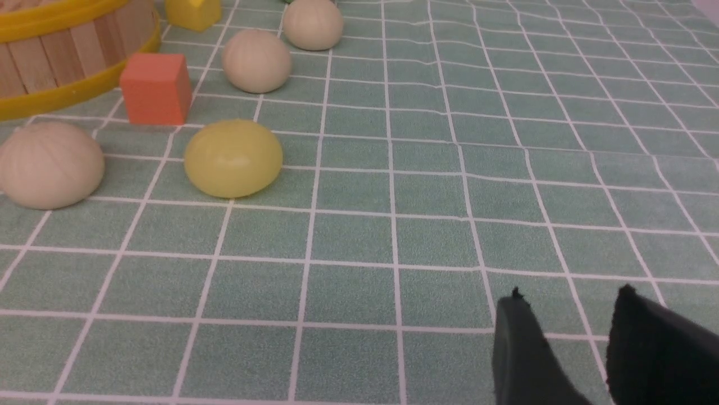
Distance to point (531, 54) exceeds distance to point (155, 72) by how much (meters)?
0.141 m
Not the pixel distance, the real one: how far is point (125, 323) from point (133, 302) (meters)?
0.012 m
In this picture, how far from the camera is point (133, 302) (meters)?
0.252 m
